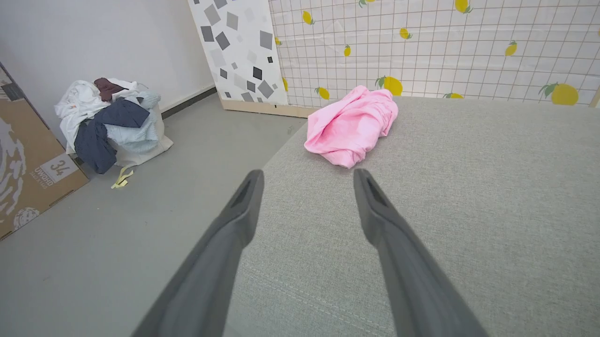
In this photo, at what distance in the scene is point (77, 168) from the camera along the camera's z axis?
1100mm

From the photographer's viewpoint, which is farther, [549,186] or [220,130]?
[220,130]

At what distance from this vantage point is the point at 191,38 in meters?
1.661

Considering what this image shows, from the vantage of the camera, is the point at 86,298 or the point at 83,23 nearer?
the point at 86,298

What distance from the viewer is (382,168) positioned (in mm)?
334

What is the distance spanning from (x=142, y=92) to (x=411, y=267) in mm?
1359

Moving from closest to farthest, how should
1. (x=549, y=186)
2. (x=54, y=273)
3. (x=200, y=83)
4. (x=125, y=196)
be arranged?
(x=549, y=186) → (x=54, y=273) → (x=125, y=196) → (x=200, y=83)

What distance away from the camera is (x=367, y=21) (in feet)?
2.967

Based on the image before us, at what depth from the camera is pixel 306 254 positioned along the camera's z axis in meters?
0.261

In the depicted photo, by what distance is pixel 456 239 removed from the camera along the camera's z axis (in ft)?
0.772

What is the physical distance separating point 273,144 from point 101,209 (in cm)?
81.6

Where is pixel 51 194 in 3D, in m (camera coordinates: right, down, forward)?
(-1.175, 0.168, 1.023)

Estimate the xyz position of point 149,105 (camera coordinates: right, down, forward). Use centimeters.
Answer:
(-73.2, -26.3, 110.3)

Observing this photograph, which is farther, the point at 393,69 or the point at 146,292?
the point at 393,69

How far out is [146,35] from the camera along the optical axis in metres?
1.407

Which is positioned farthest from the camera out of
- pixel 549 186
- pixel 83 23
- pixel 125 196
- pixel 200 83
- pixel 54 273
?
pixel 200 83

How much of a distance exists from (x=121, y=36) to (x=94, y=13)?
0.517 ft

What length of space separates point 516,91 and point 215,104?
1735 mm

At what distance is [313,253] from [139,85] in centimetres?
131.4

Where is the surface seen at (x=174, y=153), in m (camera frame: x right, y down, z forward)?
(-0.686, -0.030, 1.251)

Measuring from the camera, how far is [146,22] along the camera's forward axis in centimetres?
138.4

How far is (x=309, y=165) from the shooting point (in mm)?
379

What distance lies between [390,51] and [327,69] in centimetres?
28.7
